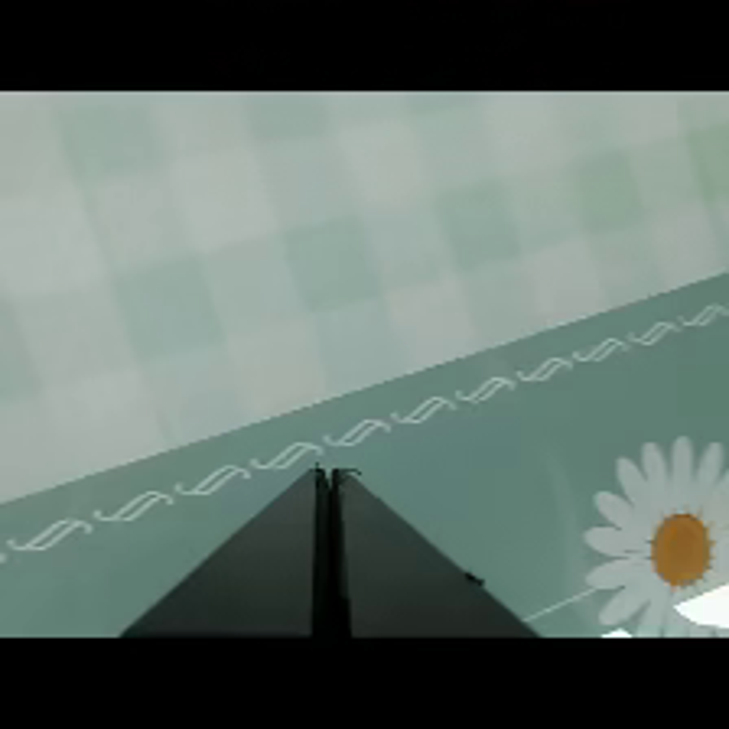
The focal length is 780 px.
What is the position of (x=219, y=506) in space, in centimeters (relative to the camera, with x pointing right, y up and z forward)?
(-5.2, -5.6, 34.1)

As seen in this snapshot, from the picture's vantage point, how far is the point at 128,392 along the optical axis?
328mm

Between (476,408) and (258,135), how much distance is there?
16.4 centimetres

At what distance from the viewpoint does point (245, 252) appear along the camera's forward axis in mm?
345

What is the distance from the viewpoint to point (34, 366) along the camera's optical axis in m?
0.316

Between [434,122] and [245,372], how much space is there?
0.498ft

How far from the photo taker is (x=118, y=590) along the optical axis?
32.7cm

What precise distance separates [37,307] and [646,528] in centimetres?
31.8

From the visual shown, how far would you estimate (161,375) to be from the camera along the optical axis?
333 millimetres

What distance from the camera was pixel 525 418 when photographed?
0.390m

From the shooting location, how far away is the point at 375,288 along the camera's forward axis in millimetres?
365

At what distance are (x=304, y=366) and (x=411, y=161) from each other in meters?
0.111

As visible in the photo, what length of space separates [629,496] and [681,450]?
1.62 inches

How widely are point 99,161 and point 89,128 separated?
14 mm

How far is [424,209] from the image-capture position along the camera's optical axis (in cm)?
37.3

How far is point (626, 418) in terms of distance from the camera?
0.409m

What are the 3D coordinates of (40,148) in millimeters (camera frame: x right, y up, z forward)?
(-122, 93, 318)

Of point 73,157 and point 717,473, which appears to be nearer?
point 73,157

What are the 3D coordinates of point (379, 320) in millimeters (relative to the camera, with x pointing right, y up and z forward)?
(18, 27, 365)

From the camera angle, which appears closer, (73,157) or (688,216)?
(73,157)
